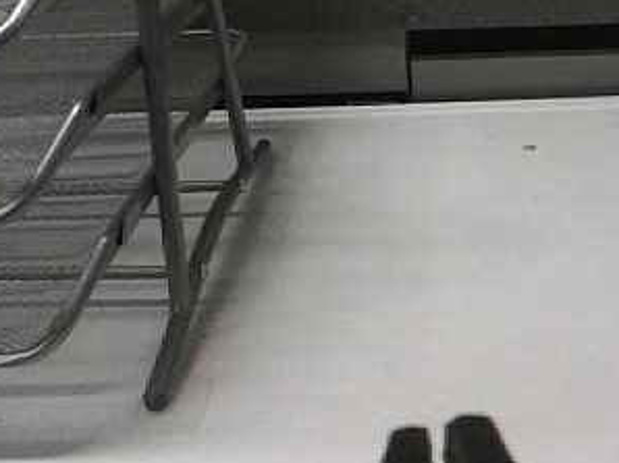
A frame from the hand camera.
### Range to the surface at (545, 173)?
About 61.2 centimeters

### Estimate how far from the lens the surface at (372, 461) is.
About 39.7 centimeters

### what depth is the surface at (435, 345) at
About 46.2 centimeters

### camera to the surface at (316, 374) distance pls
About 45.2 centimeters

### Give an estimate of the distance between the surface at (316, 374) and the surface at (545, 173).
About 23.4 centimeters

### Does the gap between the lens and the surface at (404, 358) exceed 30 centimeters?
Yep

